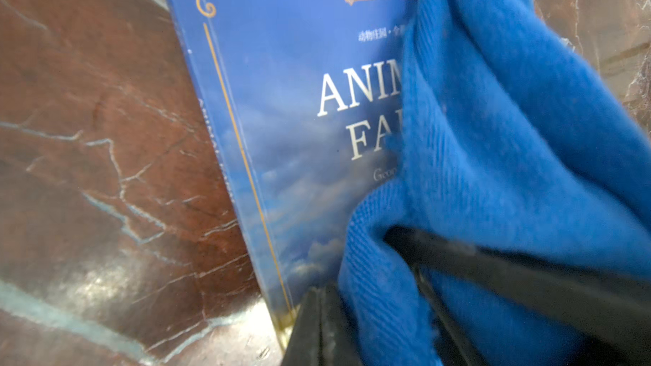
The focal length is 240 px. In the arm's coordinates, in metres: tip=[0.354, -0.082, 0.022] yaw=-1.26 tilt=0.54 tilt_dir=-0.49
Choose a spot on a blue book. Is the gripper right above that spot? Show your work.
Blue book: at (290, 22)
Spot straight below the gripper: (309, 278)
Error right in the image ≈ -0.011 m
Error up in the image ≈ 0.097 m
Image right, in the arm's axes = (cos(yaw), sin(yaw)) = (cos(-1.26), sin(-1.26)) = (0.306, -0.952)
Image up, in the arm's axes = (-sin(yaw), cos(yaw)) = (0.952, 0.306)
Move = error right × image right + error up × image up = -0.011 × (0.306, -0.952) + 0.097 × (0.952, 0.306) = (0.089, 0.040) m
Target = tip + move = (0.354, -0.082) + (0.089, 0.040) = (0.443, -0.042) m
Length of the move = √(0.089² + 0.040²) = 0.098 m
Lined up (within 0.02 m)? 0.098 ≥ 0.02, so no
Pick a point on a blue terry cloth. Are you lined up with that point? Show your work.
Blue terry cloth: at (501, 84)
Spot straight below the gripper: (309, 278)
Error right in the image ≈ 0.056 m
Error up in the image ≈ 0.077 m
Image right, in the arm's axes = (cos(yaw), sin(yaw)) = (cos(-1.26), sin(-1.26)) = (0.306, -0.952)
Image up, in the arm's axes = (-sin(yaw), cos(yaw)) = (0.952, 0.306)
Move = error right × image right + error up × image up = 0.056 × (0.306, -0.952) + 0.077 × (0.952, 0.306) = (0.090, -0.030) m
Target = tip + move = (0.354, -0.082) + (0.090, -0.030) = (0.444, -0.112) m
Length of the move = √(0.090² + (-0.030)²) = 0.095 m
Lined up (within 0.02 m)? 0.095 ≥ 0.02, so no
